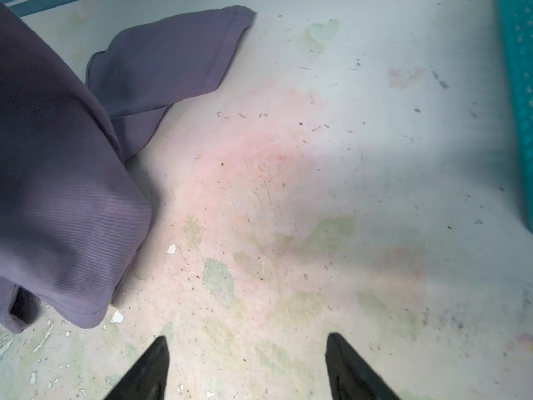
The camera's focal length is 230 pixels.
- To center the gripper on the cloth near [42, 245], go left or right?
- For the cloth near [42, 245], it's left.
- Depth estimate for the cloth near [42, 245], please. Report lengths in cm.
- Roughly 19.0 cm from the viewpoint.
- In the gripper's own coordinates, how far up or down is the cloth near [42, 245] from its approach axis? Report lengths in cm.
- Go 2.1 cm down.
